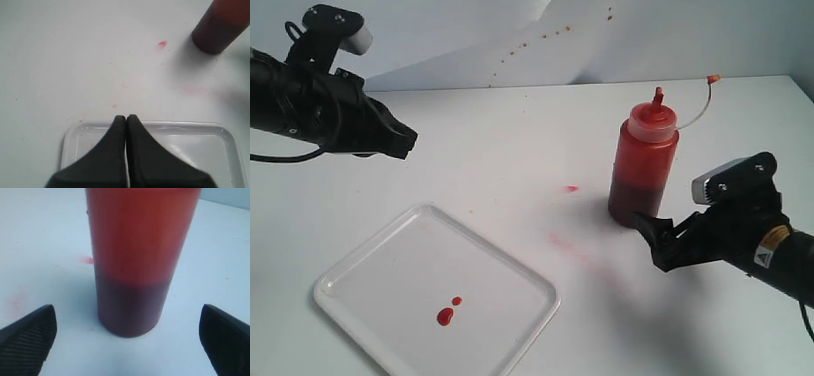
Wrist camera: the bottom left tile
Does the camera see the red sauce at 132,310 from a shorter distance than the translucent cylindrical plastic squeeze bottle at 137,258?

No

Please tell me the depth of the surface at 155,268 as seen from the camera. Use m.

~0.136 m

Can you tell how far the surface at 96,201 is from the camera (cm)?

~11.3 cm

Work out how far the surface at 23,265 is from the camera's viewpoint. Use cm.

~26.7 cm

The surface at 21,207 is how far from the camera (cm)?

~38.0 cm

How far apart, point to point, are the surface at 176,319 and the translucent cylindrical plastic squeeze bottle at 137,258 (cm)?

~12.4 cm

